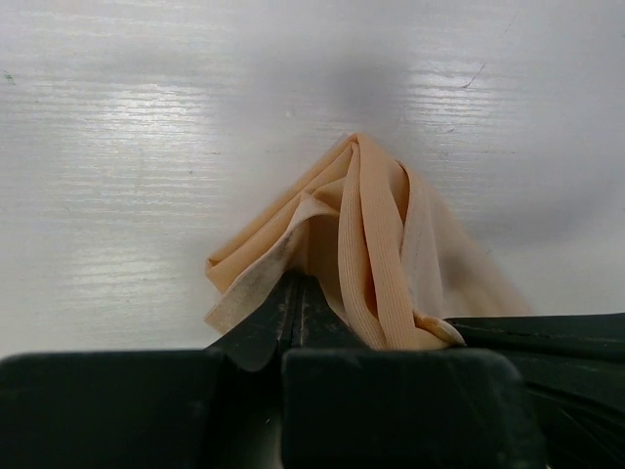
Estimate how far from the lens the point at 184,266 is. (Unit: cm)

14.7 cm.

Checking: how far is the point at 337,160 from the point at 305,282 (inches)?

1.8 in.

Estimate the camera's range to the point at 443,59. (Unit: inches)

5.5 in.

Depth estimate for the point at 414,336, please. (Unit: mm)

95 mm.

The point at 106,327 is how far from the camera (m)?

0.150 m.

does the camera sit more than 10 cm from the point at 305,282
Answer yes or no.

Yes.

